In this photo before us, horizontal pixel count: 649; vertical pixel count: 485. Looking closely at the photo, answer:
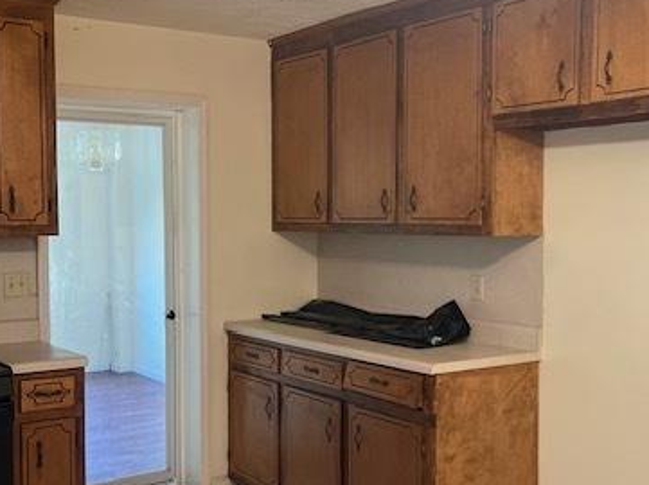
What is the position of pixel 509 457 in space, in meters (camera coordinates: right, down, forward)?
(0.74, 0.86, 3.56)

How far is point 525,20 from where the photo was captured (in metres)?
3.32

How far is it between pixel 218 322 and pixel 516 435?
165 centimetres

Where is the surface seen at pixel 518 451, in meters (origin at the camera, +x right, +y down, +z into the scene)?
(0.78, 0.85, 3.59)

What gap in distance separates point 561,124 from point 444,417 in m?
1.19

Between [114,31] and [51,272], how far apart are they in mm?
1225

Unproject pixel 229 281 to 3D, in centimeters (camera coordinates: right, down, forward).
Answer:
(-50, 20, 454)

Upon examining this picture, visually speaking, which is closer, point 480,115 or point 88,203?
point 480,115

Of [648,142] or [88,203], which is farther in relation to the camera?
[88,203]

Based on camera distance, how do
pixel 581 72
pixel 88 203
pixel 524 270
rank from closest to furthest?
pixel 581 72 → pixel 524 270 → pixel 88 203

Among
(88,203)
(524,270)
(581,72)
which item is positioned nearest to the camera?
(581,72)

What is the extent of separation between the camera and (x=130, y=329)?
478 cm

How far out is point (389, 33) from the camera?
12.8 feet

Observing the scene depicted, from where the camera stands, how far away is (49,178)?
11.9ft

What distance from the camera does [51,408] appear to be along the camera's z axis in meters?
3.37

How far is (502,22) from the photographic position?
3414mm

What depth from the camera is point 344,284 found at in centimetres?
467

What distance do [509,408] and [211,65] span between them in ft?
7.30

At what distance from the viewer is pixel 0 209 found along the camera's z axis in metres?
3.50

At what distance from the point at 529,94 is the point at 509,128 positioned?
0.20 m

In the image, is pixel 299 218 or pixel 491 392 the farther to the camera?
pixel 299 218

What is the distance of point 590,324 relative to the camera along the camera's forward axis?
3.46m

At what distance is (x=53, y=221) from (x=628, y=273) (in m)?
2.30
